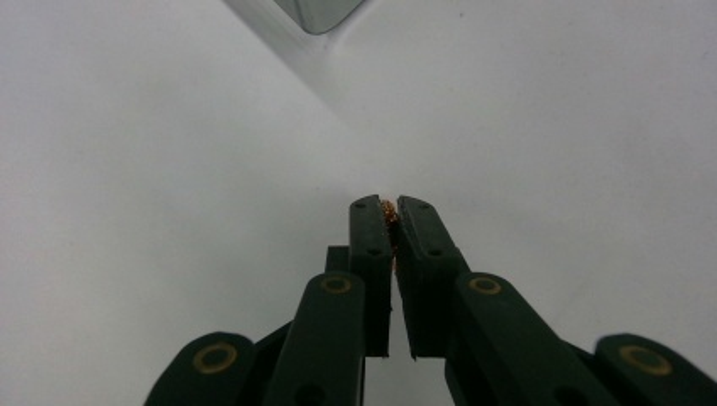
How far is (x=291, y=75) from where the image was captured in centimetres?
12.7

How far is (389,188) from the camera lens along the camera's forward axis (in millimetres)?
127

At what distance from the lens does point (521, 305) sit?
6.4 cm

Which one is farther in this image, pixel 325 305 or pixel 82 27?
pixel 82 27

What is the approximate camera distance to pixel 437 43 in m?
0.127

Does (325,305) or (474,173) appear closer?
(325,305)

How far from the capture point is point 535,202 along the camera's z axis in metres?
0.126

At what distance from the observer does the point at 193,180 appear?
0.127m

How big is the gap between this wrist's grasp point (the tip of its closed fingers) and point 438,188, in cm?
2.6

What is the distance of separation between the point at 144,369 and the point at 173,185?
64 millimetres

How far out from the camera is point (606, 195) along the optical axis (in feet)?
0.414

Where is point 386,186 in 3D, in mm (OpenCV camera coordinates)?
(10, -5, 127)

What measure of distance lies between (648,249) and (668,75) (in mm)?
61

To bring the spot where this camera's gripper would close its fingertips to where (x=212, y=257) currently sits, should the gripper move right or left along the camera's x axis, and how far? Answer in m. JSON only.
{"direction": "left", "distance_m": 0.059}

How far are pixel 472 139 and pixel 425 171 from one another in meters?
0.020

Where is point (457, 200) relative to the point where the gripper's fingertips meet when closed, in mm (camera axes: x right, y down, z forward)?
(25, -7, 14)

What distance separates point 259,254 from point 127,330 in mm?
53

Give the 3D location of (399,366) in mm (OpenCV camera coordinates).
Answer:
(14, 56, 125)

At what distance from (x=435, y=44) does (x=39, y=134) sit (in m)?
0.141

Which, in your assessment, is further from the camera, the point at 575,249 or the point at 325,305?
the point at 575,249

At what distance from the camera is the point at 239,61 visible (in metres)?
0.127

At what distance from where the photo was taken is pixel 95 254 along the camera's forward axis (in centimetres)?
12.6

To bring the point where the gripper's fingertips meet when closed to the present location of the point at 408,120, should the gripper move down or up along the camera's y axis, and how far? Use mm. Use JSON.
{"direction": "up", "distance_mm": 35}

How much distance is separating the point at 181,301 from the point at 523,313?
0.110 metres

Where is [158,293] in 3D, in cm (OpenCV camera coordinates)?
(-6.9, 3.1, 12.6)
